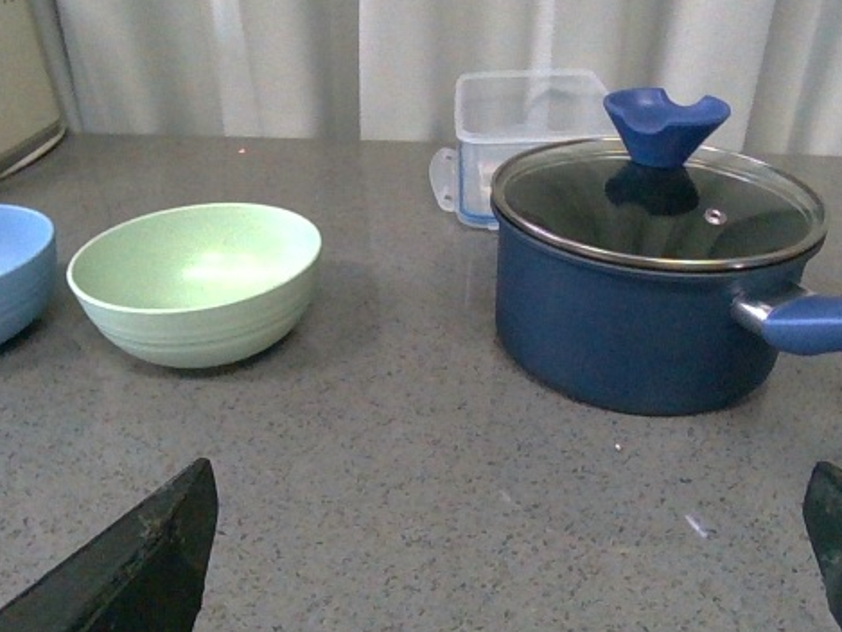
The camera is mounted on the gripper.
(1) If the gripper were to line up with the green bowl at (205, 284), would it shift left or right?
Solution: left
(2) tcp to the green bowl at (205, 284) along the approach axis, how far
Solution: 31.2 centimeters
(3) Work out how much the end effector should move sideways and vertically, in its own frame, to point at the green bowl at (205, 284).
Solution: 15.2 centimeters left; 13.0 centimeters down
